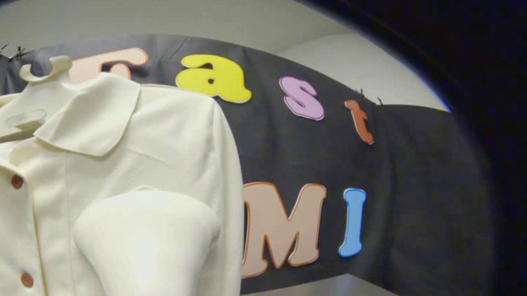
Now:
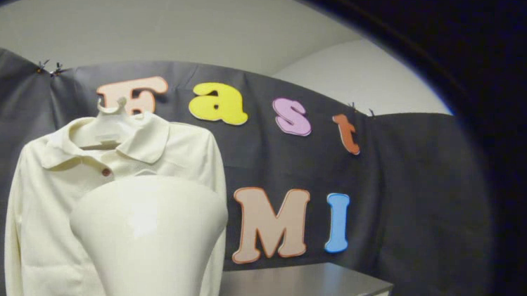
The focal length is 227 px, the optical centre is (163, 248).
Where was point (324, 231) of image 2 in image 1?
[339, 233]
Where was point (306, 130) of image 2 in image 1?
[319, 114]
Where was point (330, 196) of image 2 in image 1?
[346, 192]
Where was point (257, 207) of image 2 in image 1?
[267, 208]
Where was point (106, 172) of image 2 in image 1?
[17, 181]
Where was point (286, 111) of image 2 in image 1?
[295, 91]
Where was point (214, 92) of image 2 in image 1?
[208, 65]
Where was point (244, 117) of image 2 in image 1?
[247, 95]
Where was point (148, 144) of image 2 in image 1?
[96, 121]
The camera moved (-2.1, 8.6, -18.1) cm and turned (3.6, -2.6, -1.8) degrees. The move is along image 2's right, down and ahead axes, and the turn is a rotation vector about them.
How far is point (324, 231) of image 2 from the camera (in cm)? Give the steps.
In image 1: (339, 233)
Lens distortion: too large to triangulate
Depth ≈ 79.7 cm
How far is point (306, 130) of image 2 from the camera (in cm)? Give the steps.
In image 1: (319, 114)
Lens distortion: too large to triangulate
Depth ≈ 70.4 cm
